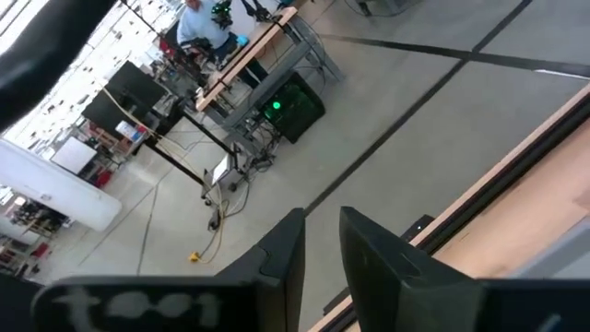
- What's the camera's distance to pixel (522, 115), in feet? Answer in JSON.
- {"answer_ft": 4.9}
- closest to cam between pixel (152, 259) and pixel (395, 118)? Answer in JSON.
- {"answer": "pixel (395, 118)"}
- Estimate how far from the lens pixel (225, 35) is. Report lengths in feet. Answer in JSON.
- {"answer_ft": 10.9}
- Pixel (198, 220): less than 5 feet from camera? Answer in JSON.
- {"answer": false}
